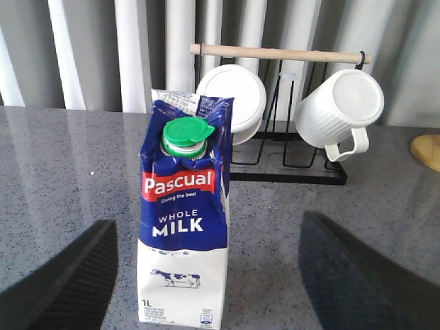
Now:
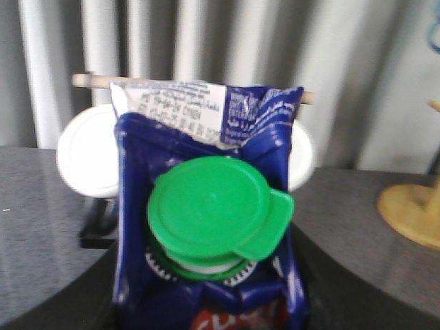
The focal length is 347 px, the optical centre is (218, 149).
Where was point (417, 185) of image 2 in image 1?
[438, 134]
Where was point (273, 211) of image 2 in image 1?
moved
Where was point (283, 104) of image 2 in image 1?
moved
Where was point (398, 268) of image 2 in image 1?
[435, 189]
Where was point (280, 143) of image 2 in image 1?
moved
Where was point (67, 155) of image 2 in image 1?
hidden
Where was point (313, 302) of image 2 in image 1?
on the gripper
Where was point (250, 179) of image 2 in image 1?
moved
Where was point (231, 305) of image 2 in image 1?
moved
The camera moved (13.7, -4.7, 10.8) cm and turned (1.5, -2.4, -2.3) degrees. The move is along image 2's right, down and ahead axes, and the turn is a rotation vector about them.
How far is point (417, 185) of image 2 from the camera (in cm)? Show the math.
In image 1: (438, 134)
Lens distortion: small
Without the rotation = (438, 134) rotated by (-1.5, 2.4, 2.3) degrees = (459, 152)
Shift in x = 459 − 417 = 42 px
Pixels from centre = 459 − 218 = 241 px
Depth = (focal length × move right − pixels from centre × move ahead) ÷ shift = (347 × 13.7 − 241 × 10.8) ÷ 42 = (4753.9 − 2602.8) ÷ 42 = 2151.1 ÷ 42 = 51.2 cm
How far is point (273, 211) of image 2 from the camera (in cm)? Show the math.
In image 1: it moved, so can't triangulate
Depth ≈ 7.8 cm
